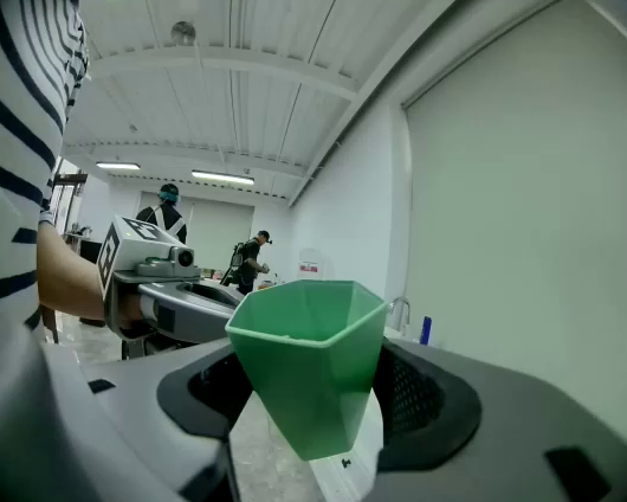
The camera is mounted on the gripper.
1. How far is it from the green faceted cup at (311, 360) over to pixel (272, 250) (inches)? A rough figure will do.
173 inches.
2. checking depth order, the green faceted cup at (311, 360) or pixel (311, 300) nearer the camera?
The green faceted cup at (311, 360).
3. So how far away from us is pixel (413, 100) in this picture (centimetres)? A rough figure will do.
107 centimetres.
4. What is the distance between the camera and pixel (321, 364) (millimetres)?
59 millimetres.
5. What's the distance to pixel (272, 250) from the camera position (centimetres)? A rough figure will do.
434 centimetres.
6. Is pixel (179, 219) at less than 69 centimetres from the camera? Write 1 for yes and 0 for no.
0
